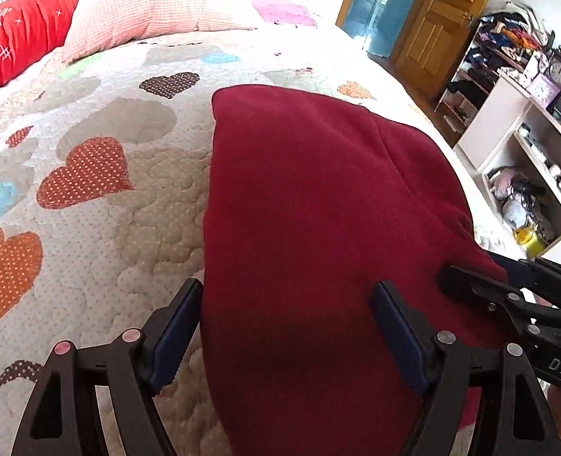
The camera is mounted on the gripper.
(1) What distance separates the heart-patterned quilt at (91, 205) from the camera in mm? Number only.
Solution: 158
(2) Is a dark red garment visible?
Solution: Yes
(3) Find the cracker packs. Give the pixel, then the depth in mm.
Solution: Cracker packs not found
